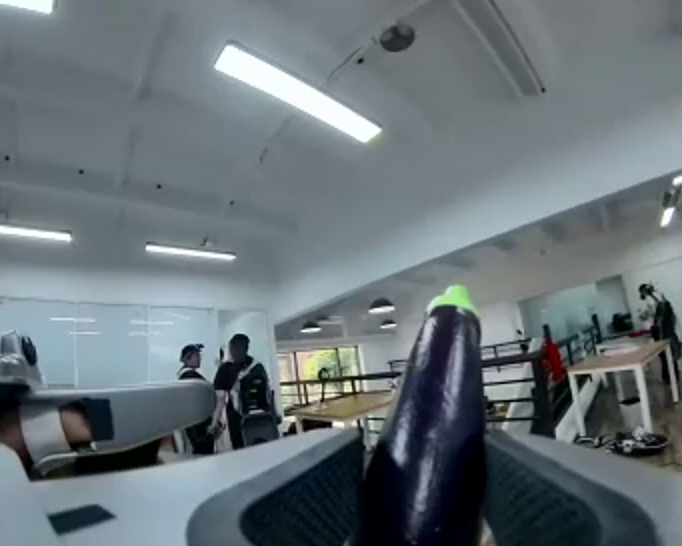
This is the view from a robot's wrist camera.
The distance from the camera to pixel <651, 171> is 154 centimetres.
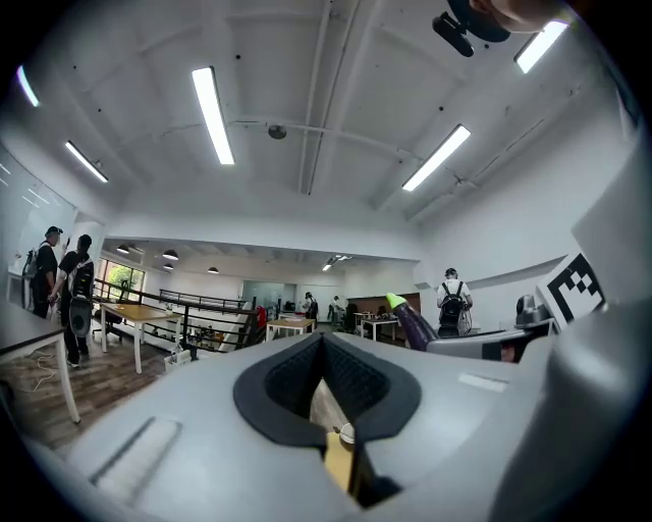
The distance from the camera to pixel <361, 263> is 616 centimetres.
